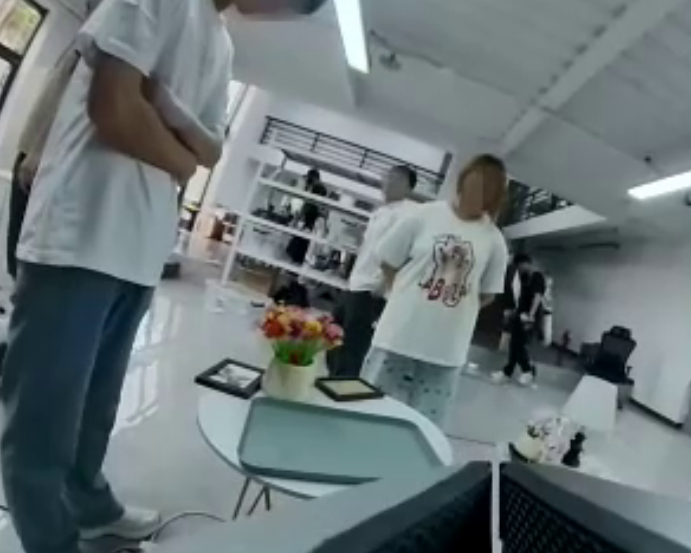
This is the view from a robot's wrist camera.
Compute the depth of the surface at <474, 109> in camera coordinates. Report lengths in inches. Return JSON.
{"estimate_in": 138.6}

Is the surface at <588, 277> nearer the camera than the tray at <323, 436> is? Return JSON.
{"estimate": false}

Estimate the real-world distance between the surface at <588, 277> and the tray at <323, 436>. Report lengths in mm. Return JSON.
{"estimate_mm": 5884}

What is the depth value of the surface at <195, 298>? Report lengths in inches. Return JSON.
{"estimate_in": 153.0}

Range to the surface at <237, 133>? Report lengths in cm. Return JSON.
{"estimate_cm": 538.9}

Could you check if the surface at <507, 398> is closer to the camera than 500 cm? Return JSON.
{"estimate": true}

